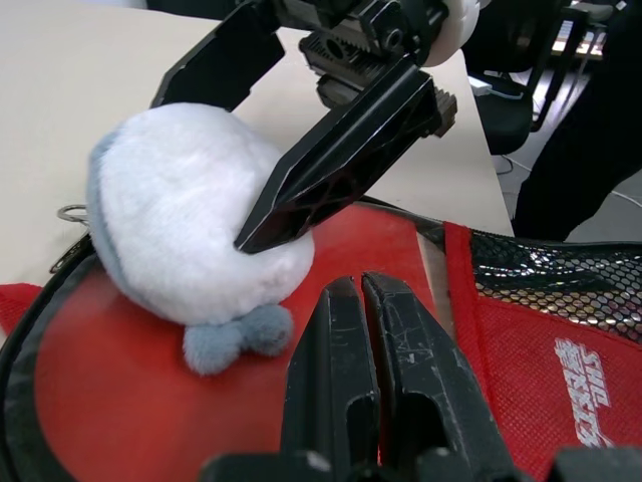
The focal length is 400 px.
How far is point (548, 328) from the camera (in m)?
0.14
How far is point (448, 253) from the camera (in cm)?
17.1
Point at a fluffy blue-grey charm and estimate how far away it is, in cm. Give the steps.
Location: (179, 176)
Edges: (152, 110), (244, 350)
Apparent span = sqrt((244 - 152)^2 + (350 - 110)^2) = 257 px
Real span: about 8.3 cm
Distance = focal length * real span / apparent span = 400 * 8.3 / 257 = 12.9 cm
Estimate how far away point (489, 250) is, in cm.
17.2
